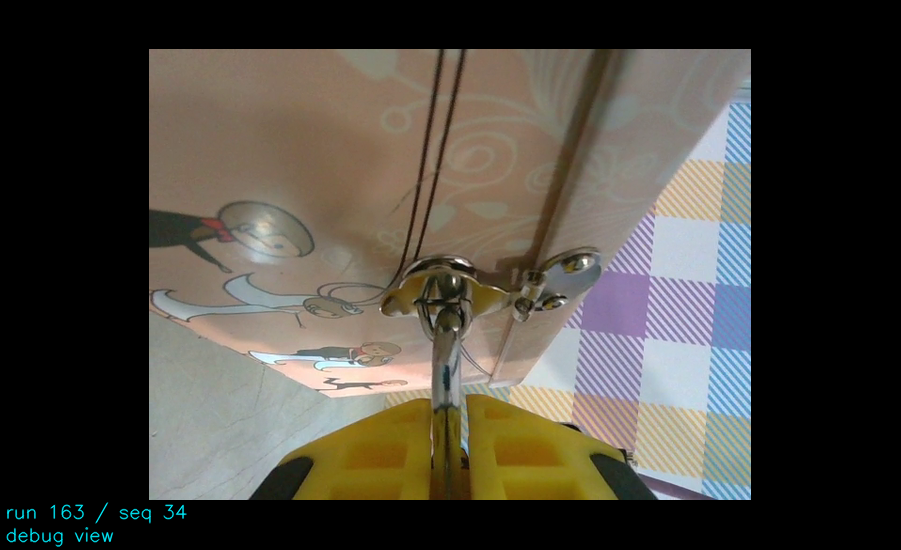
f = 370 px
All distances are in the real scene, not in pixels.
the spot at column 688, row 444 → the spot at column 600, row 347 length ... 170 mm
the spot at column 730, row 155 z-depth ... 526 mm
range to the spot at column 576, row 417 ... 510 mm
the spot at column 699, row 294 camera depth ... 512 mm
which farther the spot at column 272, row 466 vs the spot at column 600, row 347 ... the spot at column 600, row 347
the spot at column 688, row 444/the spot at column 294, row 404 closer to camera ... the spot at column 294, row 404
